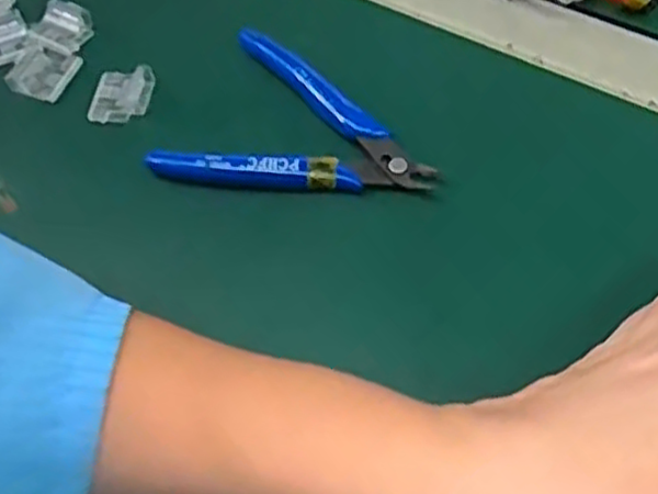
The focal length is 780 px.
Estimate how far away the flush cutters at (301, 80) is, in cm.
34.8
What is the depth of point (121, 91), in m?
0.369
